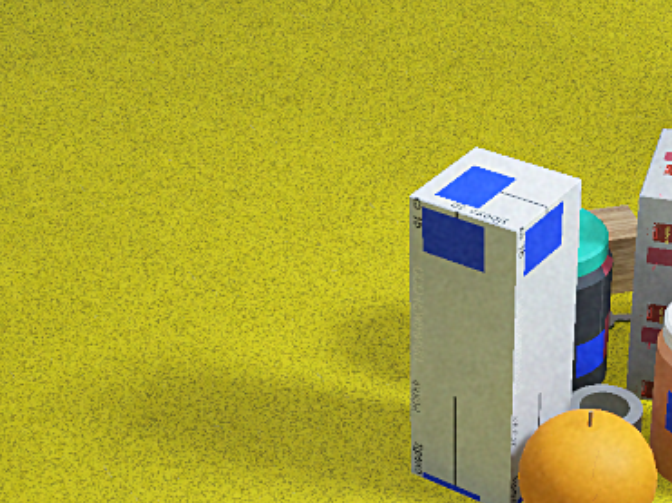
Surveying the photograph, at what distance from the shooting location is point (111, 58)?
5.517ft

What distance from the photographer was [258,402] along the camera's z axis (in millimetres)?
1221

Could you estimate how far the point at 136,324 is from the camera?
1.304m

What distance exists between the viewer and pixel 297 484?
1.146 metres

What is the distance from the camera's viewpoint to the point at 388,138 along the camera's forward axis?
1.534 m

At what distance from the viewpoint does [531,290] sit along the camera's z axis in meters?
1.047

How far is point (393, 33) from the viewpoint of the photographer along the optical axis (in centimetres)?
171.1

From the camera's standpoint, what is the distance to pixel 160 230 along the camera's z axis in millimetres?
1415

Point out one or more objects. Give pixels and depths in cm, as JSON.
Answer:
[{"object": "box", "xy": [489, 319], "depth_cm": 105.2}]

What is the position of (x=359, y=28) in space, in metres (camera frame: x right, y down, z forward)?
(0.022, -0.211, 1.723)
